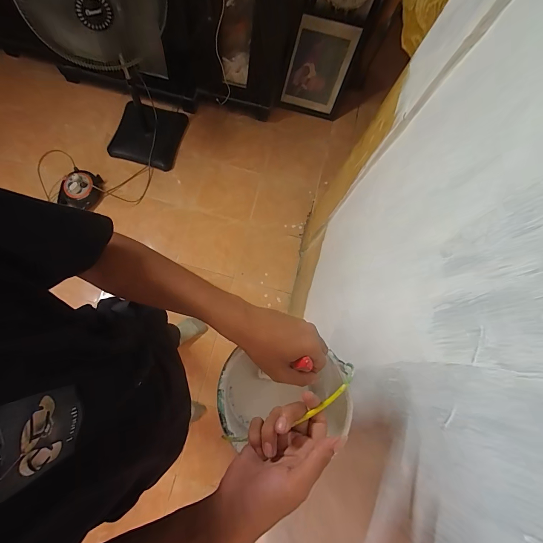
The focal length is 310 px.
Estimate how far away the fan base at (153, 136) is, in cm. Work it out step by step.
Edge pixels: (117, 127), (180, 144)
Real size: about 35.5 cm
Size in pixels = sqrt((180 - 117)^2 + (144 - 127)^2) = 65 px
Distance from the camera = focal length * real size / size in pixels = 310 * 35.5 / 65 = 169.3 cm
